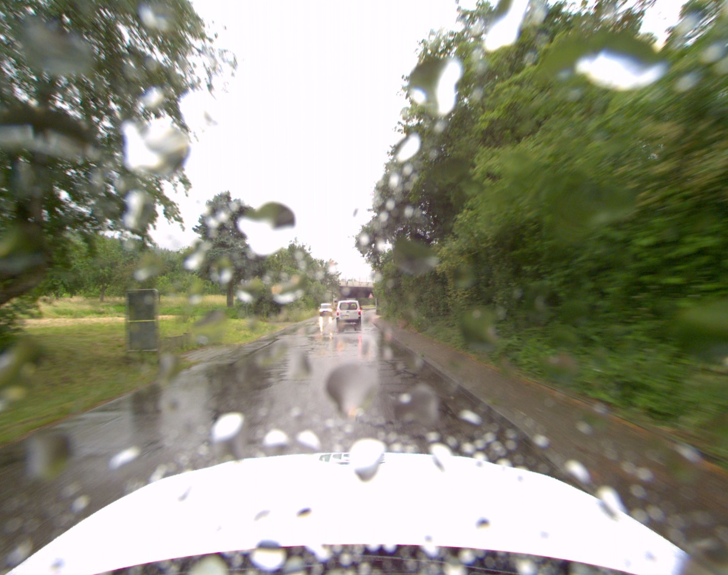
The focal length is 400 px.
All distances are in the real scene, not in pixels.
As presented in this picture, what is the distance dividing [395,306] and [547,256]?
62.5ft

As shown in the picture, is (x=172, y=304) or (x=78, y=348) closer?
(x=78, y=348)

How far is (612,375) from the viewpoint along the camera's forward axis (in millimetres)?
5279

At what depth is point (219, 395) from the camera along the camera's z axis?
6.86 m

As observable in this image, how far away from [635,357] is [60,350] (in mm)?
11665

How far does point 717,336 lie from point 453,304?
10.2 metres

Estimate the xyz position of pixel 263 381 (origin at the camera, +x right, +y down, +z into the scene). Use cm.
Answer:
(-211, 192, 814)

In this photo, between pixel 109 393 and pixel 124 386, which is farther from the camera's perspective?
pixel 124 386

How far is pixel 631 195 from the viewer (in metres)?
5.09

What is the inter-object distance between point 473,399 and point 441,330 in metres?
8.31

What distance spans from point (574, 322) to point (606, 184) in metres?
2.31

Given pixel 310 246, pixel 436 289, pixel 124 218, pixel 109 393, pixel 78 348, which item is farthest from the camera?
pixel 310 246

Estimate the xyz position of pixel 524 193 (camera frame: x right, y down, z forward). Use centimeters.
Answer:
(252, -144, 647)

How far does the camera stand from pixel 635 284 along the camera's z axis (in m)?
5.40

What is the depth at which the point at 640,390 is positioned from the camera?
4787mm

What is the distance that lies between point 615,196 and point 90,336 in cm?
1396

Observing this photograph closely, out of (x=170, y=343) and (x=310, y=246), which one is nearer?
(x=170, y=343)

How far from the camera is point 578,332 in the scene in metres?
6.54

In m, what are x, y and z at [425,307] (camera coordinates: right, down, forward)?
(2.71, 0.90, 18.12)

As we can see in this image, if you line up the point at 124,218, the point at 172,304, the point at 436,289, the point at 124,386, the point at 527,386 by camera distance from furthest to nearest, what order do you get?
the point at 172,304
the point at 436,289
the point at 124,218
the point at 124,386
the point at 527,386

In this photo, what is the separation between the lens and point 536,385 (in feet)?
21.1

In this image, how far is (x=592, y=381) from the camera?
543 centimetres

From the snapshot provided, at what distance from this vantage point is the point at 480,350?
9.74 metres
